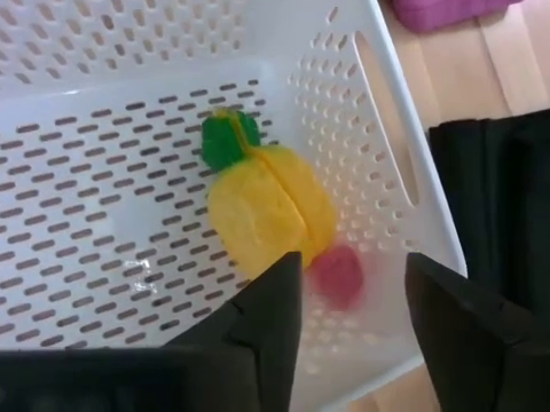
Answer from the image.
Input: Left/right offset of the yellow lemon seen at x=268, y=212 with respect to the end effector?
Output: From here, 3.6 centimeters to the left.
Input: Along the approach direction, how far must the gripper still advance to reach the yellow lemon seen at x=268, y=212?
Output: Looks like 5.1 centimeters.
